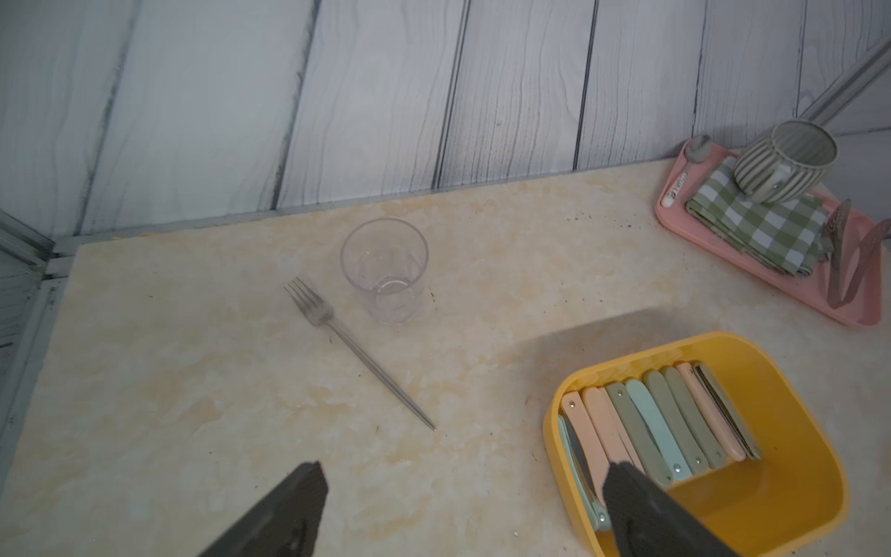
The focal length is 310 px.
> Where does the fork at pixel [317, 310] sit, left or right, with respect to the gripper?
Left.
